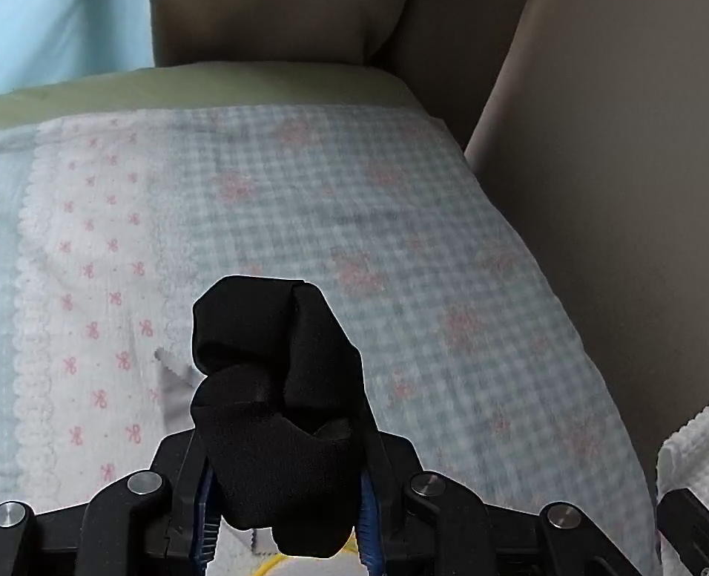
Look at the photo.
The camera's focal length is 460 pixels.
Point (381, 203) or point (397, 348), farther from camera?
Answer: point (381, 203)
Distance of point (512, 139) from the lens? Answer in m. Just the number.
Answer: 0.715
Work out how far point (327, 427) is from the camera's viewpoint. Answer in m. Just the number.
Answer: 0.094
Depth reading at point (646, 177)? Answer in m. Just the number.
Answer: 0.492
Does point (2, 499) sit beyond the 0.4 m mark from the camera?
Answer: No
